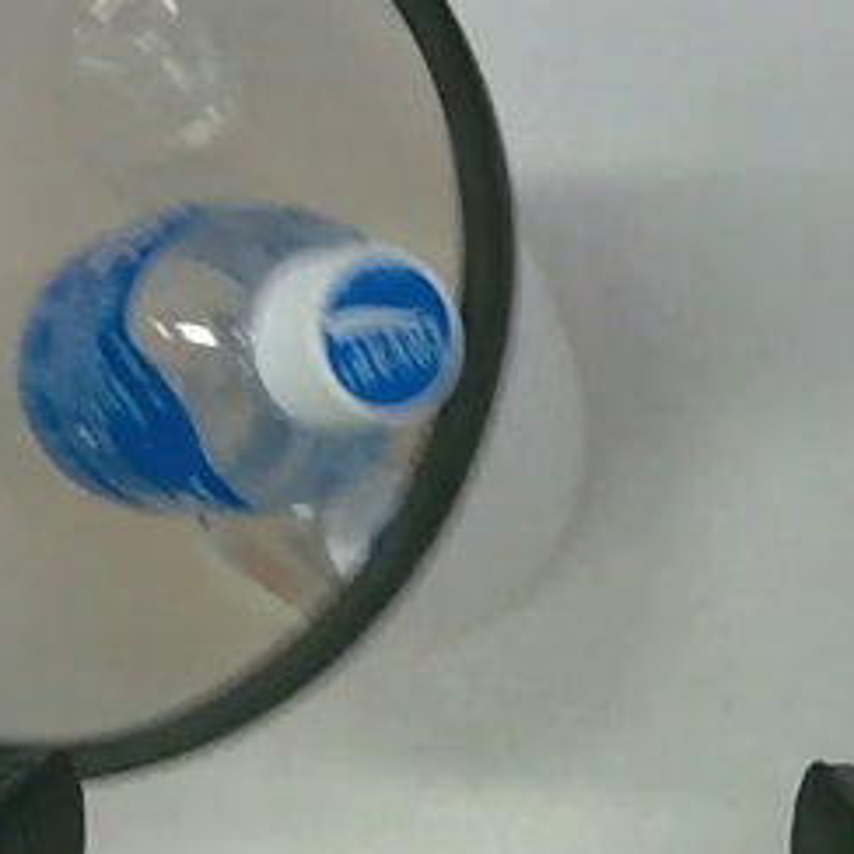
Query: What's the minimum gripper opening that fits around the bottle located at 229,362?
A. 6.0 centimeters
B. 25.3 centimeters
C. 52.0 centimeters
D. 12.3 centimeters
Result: A
